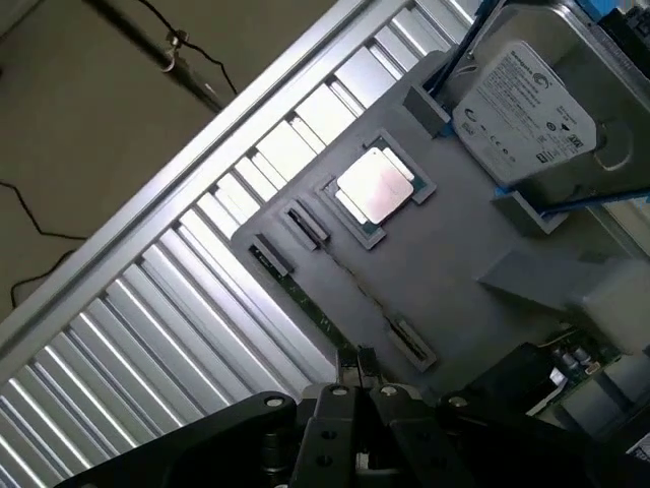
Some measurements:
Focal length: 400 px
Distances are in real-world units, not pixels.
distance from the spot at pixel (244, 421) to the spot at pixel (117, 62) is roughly 137.5 cm
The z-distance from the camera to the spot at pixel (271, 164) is 29.7 cm.
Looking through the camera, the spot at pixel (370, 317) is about 28.8 cm away.
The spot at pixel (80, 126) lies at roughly 119.0 cm from the camera.
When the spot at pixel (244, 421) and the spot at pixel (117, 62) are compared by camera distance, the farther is the spot at pixel (117, 62).
